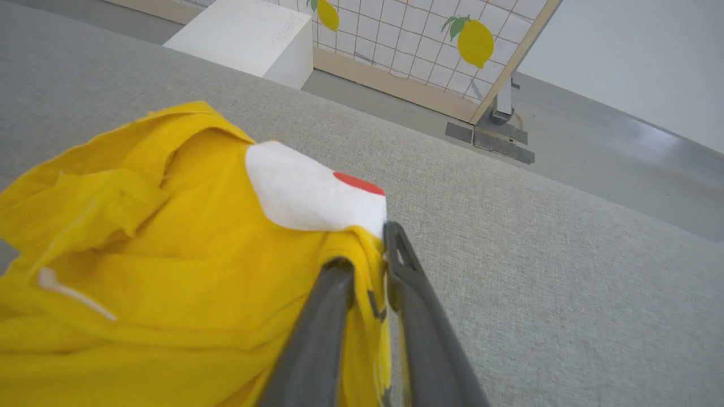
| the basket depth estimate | no basket in this image |
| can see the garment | yes |
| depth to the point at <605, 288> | 19 cm |
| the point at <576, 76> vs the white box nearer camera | the white box |
